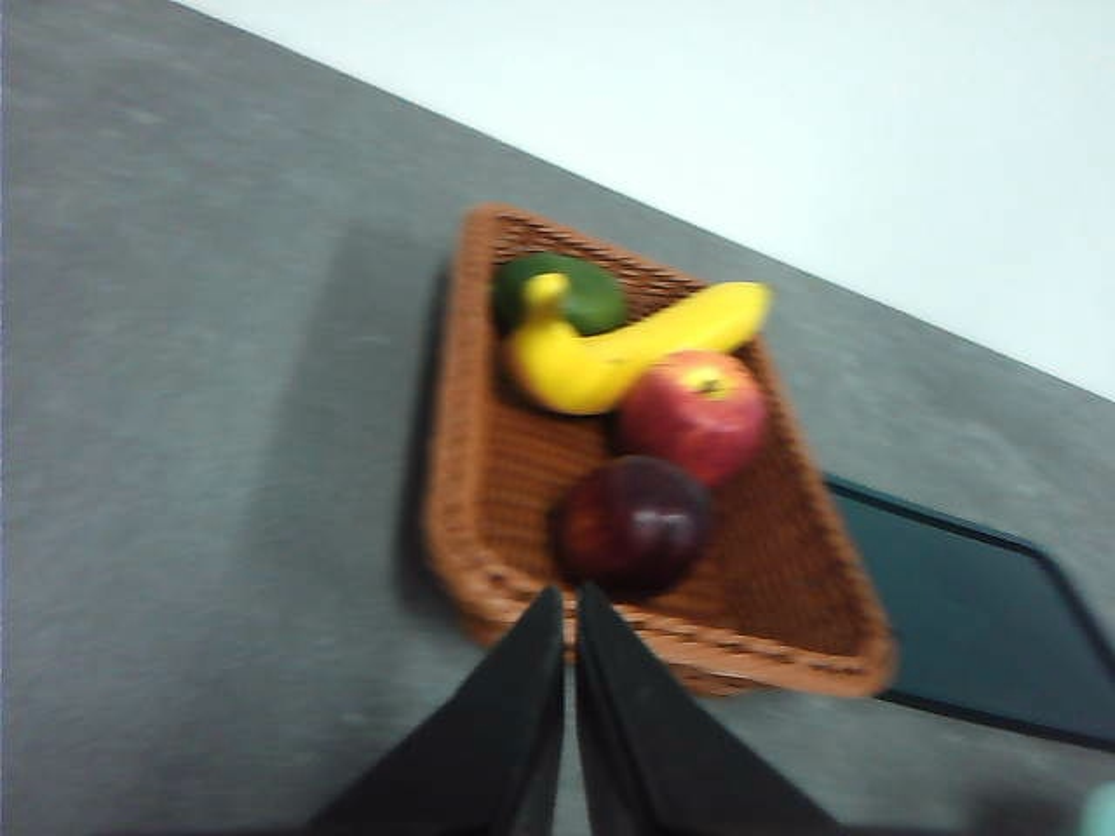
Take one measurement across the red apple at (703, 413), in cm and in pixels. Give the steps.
True size ≈ 6.9 cm
Edge pixels: (636, 383), (764, 441)
Size in the image = √((764 - 636)² + (441 - 383)²) = 141 px
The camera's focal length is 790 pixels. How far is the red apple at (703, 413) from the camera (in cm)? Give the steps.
Distance from the camera = focal length × true size / size in the image = 790 × 6.9 / 141 = 38.7 cm
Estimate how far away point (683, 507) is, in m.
0.317
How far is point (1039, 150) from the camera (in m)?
0.759
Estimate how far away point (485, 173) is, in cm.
65.3
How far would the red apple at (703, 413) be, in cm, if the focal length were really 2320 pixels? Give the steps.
Distance from the camera = focal length × true size / size in the image = 2320 × 6.9 / 141 = 113.5 cm
